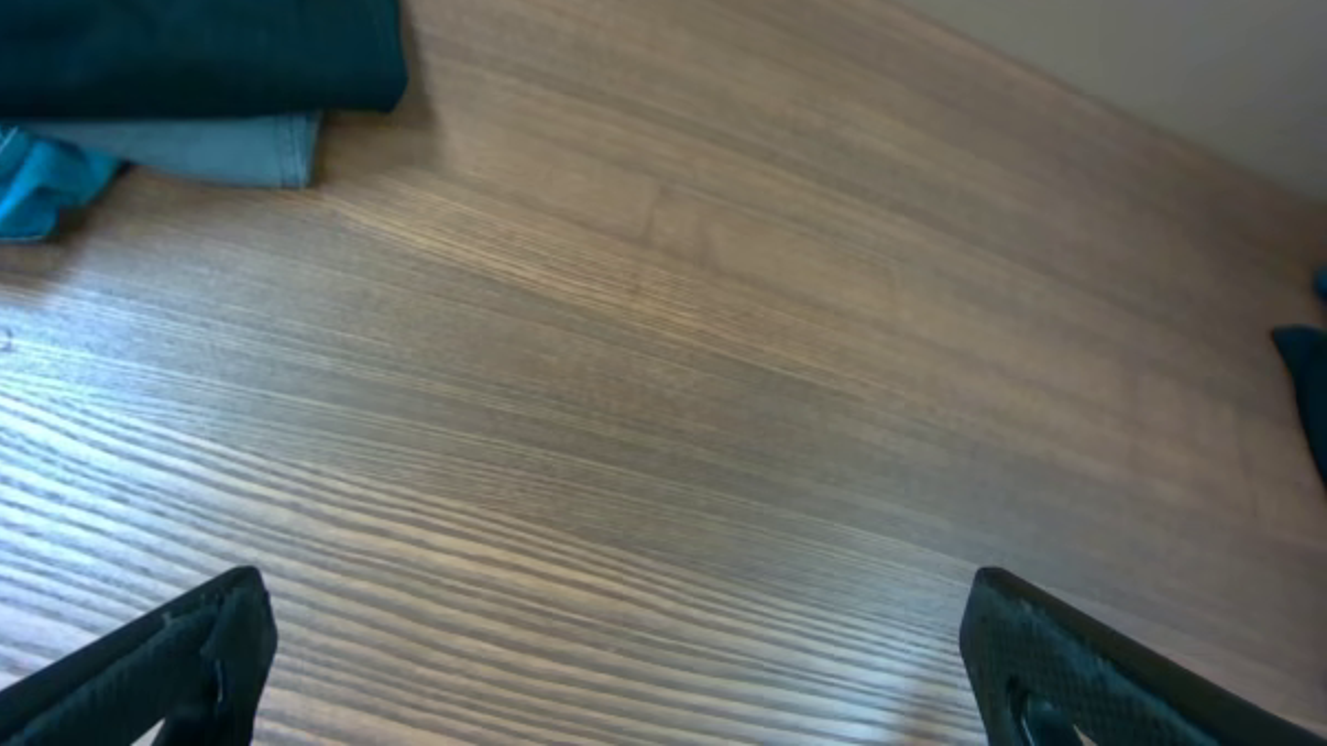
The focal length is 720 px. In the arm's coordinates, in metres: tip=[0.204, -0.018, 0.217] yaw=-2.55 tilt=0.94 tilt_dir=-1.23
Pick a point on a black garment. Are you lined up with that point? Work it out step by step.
Black garment: at (62, 34)
Going straight down, the gripper lands at: (439, 659)
Error right in the picture ≈ -0.168 m
Error up in the picture ≈ 0.204 m
Picture right, in the arm's axes = (cos(yaw), sin(yaw)) = (cos(-2.55), sin(-2.55)) = (-0.830, -0.558)
Picture up, in the arm's axes = (-sin(yaw), cos(yaw)) = (0.558, -0.830)
Move = error right × picture right + error up × picture up = -0.168 × (-0.830, -0.558) + 0.204 × (0.558, -0.830) = (0.253, -0.076) m
Target = tip + move = (0.204, -0.018) + (0.253, -0.076) = (0.457, -0.094) m
Length of the move = √(0.253² + (-0.076)²) = 0.264 m
Lined up (within 0.02 m)? 0.264 ≥ 0.02, so no
